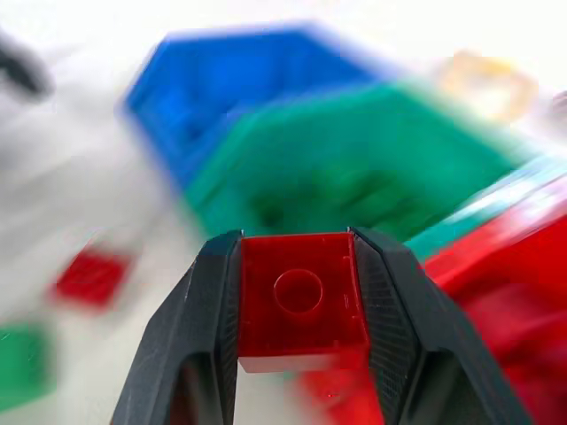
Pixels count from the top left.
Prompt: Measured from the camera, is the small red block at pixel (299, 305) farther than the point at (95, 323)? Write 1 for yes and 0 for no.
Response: 0

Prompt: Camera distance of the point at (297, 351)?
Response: around 3.2 in

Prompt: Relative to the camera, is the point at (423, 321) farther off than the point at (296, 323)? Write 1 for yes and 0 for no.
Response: 0

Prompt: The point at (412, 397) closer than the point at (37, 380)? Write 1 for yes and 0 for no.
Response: 1

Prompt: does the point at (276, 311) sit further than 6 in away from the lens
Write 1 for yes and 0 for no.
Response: 0

